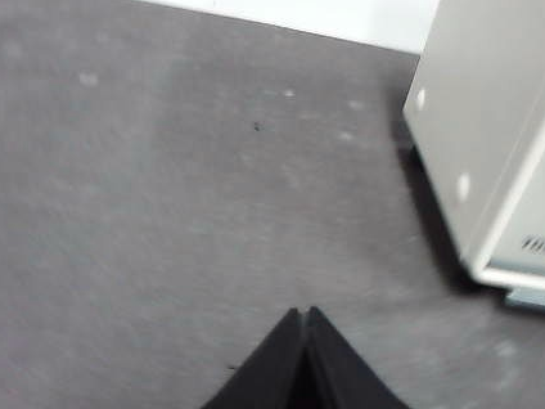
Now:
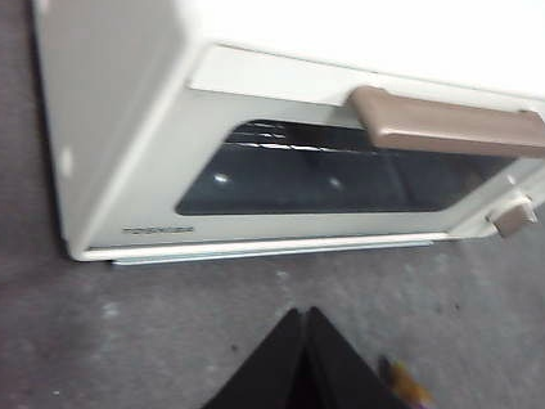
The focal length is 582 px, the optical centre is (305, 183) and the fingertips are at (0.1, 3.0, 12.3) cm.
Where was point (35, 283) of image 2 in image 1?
[432, 308]
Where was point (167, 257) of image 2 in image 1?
out of view
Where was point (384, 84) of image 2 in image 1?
out of view
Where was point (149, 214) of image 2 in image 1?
out of view
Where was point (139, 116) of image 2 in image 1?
out of view
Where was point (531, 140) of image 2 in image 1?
out of view
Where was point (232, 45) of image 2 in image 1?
out of view
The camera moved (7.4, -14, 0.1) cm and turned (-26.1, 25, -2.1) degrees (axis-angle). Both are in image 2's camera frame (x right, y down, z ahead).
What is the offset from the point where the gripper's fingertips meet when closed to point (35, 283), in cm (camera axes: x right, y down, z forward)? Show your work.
In image 1: (432, 308)
Lens distortion: small
Corrected for the turn = (432, 308) rotated by (26.1, -25, 2.1) degrees = (170, 33)
Disparity in y = 33 - 283 = -250 px
Pixels from centre = 33 - 183 = -150 px
Depth = (focal length * move down - pixels from centre * move ahead) / disparity = (582 * (-14) - (-150) * 0.1) / (-250) = (-8148 - (-15)) / (-250) = -8133 / (-250) = 32.5 cm
Right of the camera = (x - centre x) * depth / focal length = (35 - 305) * 32.5 / 582 = -15.1 cm
Down from the camera = (y - centre y) * depth / focal length = (283 - 183) * 32.5 / 582 = 5.6 cm
From the fingertips = (right, down, depth) - fingertips = (-15.1, 5.6, 32.5) - (0.1, 3.0, 12.3) = (-15.2, 2.6, 20.2) cm
Between the fingers? no
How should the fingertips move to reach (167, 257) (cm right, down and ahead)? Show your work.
In image 1: out of view, so can't triangulate
Depth by eye: about 35.7 cm
Right of the camera = (x - centre x) * depth / focal length = (167 - 305) * 35.7 / 582 = -8.5 cm
Down from the camera = (y - centre y) * depth / focal length = (257 - 183) * 35.7 / 582 = 4.5 cm
From the fingertips = (right, down, depth) - fingertips = (-8.5, 4.5, 35.7) - (0.1, 3.0, 12.3) = (-8.6, 1.5, 23.4) cm
Between the fingers? no
